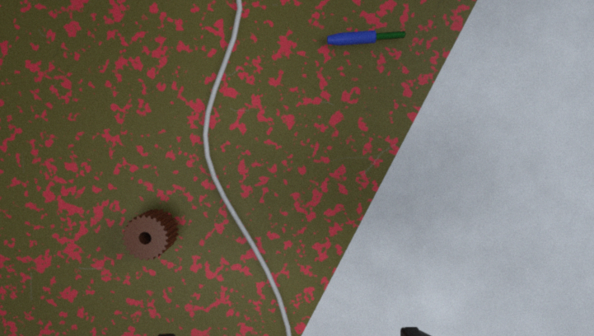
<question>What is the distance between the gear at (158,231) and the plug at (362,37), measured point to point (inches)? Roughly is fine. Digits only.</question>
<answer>7</answer>
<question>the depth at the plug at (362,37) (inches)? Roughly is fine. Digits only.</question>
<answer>9</answer>
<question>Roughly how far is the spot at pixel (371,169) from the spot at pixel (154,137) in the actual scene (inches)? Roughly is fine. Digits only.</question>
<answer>6</answer>
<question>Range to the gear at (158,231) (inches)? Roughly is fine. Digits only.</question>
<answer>9</answer>
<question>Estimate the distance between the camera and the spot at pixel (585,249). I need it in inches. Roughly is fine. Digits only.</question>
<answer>10</answer>
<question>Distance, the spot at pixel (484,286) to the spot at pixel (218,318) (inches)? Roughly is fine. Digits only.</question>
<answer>7</answer>
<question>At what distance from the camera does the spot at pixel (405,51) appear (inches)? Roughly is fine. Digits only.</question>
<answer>9</answer>
